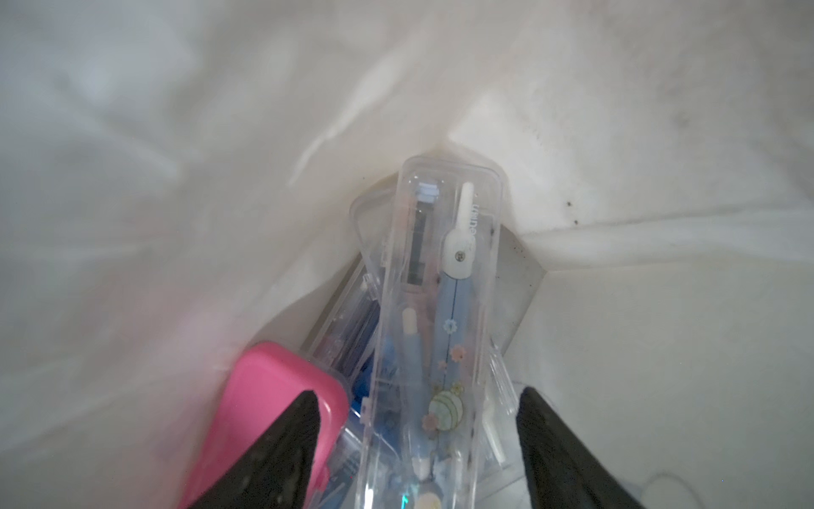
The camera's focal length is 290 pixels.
[INFO] the canvas bag at 617,132 lateral displacement from the fingertips: 47 mm right
[INFO] the pink box at 272,387 sideways correction: 54 mm left
[INFO] TCP approach distance the pink box at 272,387: 13 mm
[INFO] remaining stroke from the fingertips to the canvas bag at 617,132: 8 mm
